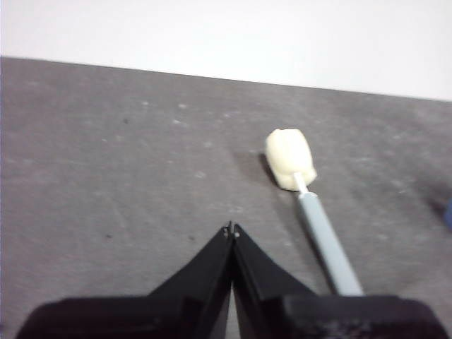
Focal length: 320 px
Is the brush handle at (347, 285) inside 13 inches of the manipulator's finger tips? Answer: yes
